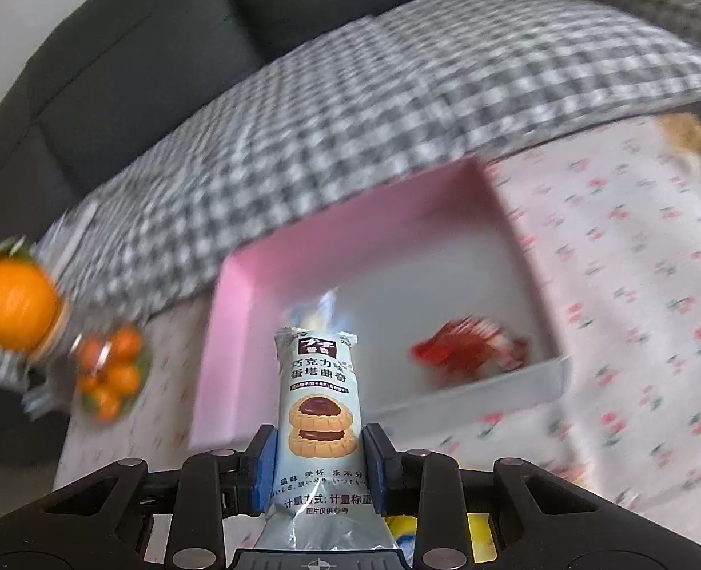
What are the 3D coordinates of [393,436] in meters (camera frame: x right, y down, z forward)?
(0.026, 0.089, 0.241)

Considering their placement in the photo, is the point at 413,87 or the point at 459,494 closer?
the point at 459,494

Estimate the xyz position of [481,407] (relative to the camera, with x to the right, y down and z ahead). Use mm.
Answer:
(74, 67, 223)

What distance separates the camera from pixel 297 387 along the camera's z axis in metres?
0.130

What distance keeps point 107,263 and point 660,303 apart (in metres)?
0.581

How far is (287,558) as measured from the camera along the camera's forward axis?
0.053 metres

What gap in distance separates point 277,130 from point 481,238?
0.265m

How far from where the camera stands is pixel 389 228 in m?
0.371

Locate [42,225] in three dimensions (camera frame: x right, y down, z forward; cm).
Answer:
(-81.7, -18.3, 92.2)

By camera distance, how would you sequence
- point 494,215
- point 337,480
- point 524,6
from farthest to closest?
1. point 524,6
2. point 494,215
3. point 337,480

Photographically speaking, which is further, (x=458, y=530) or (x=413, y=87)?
(x=413, y=87)

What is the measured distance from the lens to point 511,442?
0.218 meters

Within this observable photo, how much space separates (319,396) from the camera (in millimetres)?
127

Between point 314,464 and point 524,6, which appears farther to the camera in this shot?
point 524,6

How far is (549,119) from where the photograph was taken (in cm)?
32.4

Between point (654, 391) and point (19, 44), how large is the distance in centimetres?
147.4

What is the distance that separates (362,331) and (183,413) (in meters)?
0.188

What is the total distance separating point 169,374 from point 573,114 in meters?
0.462

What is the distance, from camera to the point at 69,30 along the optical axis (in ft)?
2.350

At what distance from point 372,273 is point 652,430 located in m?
0.242

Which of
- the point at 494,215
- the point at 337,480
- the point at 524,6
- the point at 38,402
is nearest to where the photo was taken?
the point at 337,480

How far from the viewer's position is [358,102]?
1.343 ft

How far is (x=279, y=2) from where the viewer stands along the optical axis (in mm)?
655
